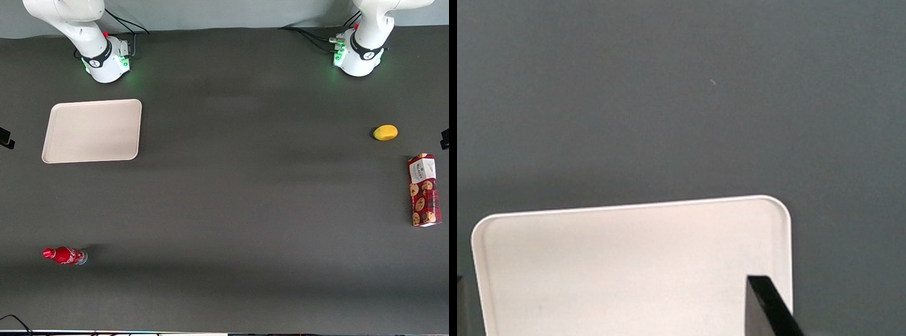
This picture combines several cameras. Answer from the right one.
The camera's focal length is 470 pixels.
Determine the axial distance between the fingertips and the tray at (637, 245).
a: 98 mm
b: 48 mm
c: 397 mm
d: 197 mm
c
To grab the tray at (637, 245), do I steer left or right?
a: right
b: left
a
